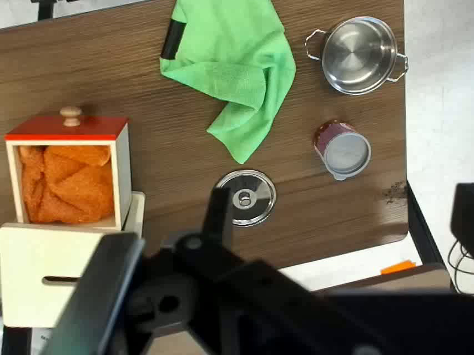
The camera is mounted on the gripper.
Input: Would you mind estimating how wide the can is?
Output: 6.5 cm
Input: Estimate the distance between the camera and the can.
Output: 55.4 cm
